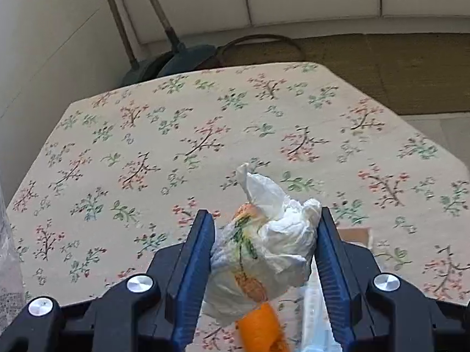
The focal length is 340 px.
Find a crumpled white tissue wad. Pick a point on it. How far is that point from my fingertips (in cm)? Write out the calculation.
Where the fingertips would meet: pixel (266, 230), depth ≈ 12.9 cm
Crumpled white tissue wad: pixel (270, 252), depth ≈ 10.6 cm
Ahead = object depth − fingertip depth = 10.6 − 12.9 = -2.3 cm
Right of the fingertips ≈ 0.1 cm
Down from the fingertips ≈ 0.1 cm
Distance = √(ahead² + right² + down²) = √((-2.3)² + 0.1² + 0.1²) = 2.3 cm
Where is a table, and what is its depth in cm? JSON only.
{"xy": [160, 147], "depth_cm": 41.7}
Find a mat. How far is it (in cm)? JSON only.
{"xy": [435, 71], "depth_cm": 86.1}
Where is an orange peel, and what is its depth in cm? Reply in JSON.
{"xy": [265, 340], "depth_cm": 22.0}
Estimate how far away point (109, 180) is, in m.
0.395
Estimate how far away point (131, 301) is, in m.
0.067
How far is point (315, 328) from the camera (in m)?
0.224
